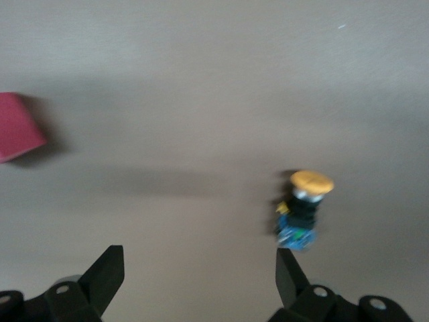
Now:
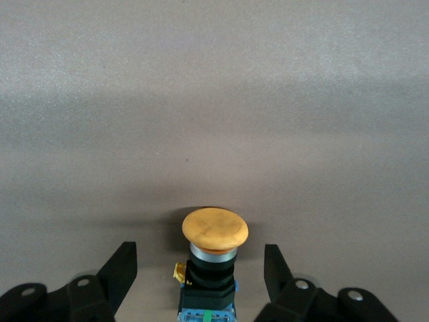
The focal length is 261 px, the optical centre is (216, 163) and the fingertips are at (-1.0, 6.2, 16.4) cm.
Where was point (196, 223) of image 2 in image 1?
[304, 176]
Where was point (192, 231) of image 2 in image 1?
[300, 180]
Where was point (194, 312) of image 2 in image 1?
[290, 231]
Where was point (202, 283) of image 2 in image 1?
[299, 213]
